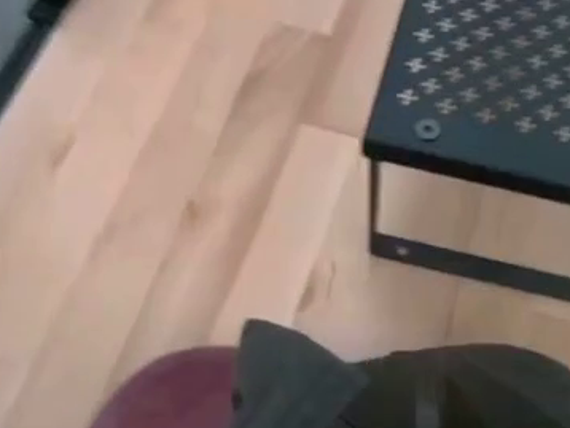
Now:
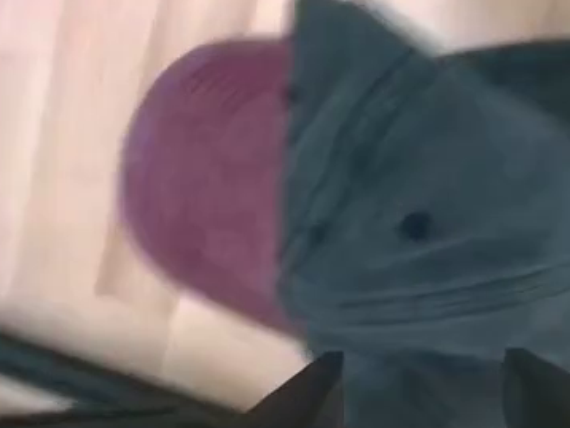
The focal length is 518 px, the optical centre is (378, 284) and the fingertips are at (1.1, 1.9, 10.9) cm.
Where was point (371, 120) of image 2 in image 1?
[301, 418]
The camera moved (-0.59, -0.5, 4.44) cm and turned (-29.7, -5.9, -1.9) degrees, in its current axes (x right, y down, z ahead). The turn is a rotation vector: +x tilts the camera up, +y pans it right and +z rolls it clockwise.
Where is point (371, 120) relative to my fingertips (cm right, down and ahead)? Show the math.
Match in image 1: (301, 418)
Lens distortion: small, but the parallax is too slight for a reliable depth
Estimated depth ≈ 17.1 cm
Right of the camera = (x − centre x) × depth ÷ focal length = (371 − 378) × 17.1 ÷ 518 = -0.2 cm
Down from the camera = (y − centre y) × depth ÷ focal length = (120 − 284) × 17.1 ÷ 518 = -5.4 cm
Offset = (right, down, depth) − fingertips = (-0.2, -5.4, 17.1) − (1.1, 1.9, 10.9) = (-1.3, -7.3, 6.2) cm
Would the fingertips close on that exact spot? no
